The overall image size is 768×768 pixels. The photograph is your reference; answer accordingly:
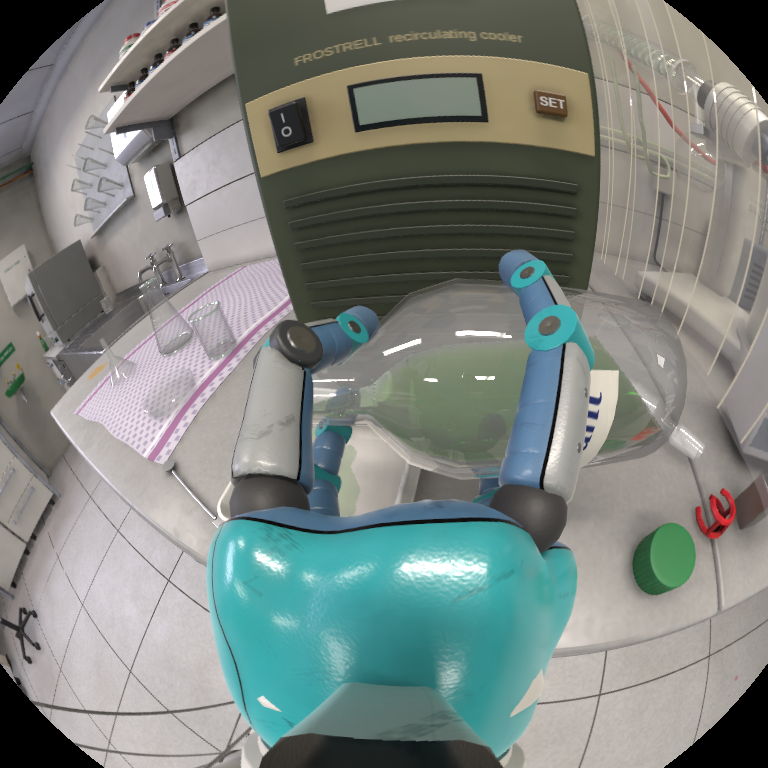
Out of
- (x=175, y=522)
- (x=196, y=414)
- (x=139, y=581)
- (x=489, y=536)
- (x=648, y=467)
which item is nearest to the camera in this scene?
(x=489, y=536)

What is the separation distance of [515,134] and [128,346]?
34.25 inches

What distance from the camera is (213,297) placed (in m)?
0.637

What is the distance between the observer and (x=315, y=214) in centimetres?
16.3

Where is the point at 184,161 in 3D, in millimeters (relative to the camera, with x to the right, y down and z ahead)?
(-719, -802, 626)

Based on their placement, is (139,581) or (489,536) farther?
(139,581)

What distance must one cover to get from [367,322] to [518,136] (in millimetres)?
145

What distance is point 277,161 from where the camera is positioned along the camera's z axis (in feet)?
0.449

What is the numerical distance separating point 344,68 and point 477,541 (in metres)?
0.215

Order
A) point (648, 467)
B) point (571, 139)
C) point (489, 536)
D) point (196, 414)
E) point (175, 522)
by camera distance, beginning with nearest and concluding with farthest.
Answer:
point (489, 536)
point (571, 139)
point (648, 467)
point (175, 522)
point (196, 414)

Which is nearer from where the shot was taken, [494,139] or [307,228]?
[494,139]

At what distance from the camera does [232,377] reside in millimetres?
335

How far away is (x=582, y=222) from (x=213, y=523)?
0.344 metres

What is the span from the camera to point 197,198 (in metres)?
0.731

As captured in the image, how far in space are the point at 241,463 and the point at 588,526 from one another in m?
0.209

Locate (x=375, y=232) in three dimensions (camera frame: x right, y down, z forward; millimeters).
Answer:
(-5, -96, 164)

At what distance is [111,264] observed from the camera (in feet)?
3.786

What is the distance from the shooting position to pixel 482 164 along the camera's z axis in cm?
12.6

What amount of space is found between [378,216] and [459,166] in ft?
0.197

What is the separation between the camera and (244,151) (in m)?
0.601

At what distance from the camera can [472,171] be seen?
130 millimetres

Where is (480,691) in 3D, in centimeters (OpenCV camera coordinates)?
(1.1, 3.5, 1.8)

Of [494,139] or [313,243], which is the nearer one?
[494,139]
